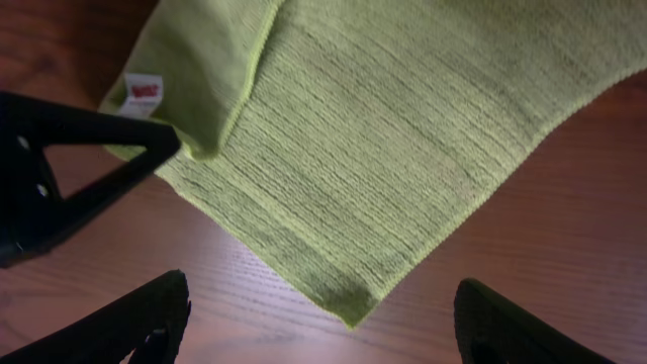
> please estimate depth for the point at [387, 120]
Report lengths in centimeters.
19.9
> please estimate depth for the point at [242, 78]
Report lengths in centimeters.
20.6
> please estimate depth for the point at [389, 130]
Report lengths in centimeters.
20.0
> please estimate depth for the point at [605, 80]
Report lengths in centimeters.
17.4
> please estimate depth for the point at [347, 75]
Report lengths in centimeters.
19.7
> please estimate depth for the point at [258, 238]
Report lengths in centimeters.
23.4
> Please report the distance between the lens and the point at [527, 23]. Report lengths in centimeters.
17.4
